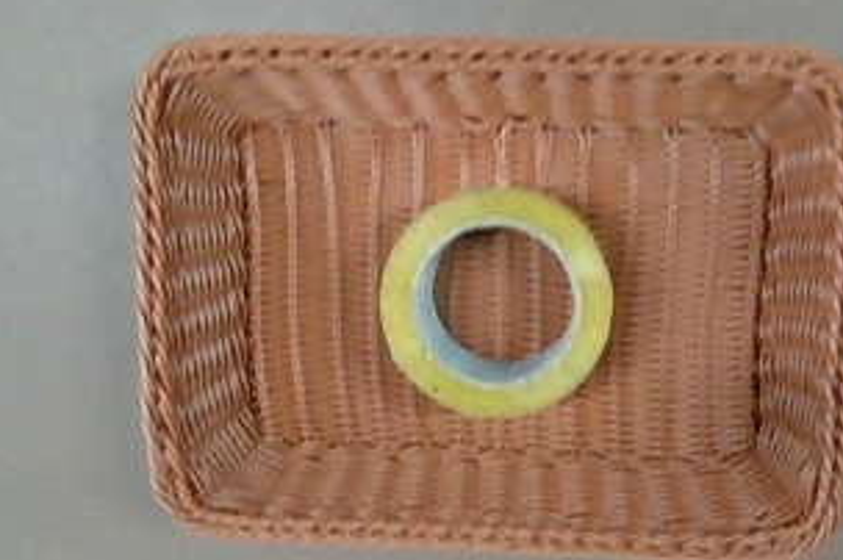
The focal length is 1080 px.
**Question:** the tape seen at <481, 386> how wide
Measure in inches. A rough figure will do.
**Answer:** 4 in

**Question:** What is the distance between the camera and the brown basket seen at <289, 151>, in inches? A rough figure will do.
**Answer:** 22 in

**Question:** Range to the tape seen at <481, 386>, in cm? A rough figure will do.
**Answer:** 53 cm

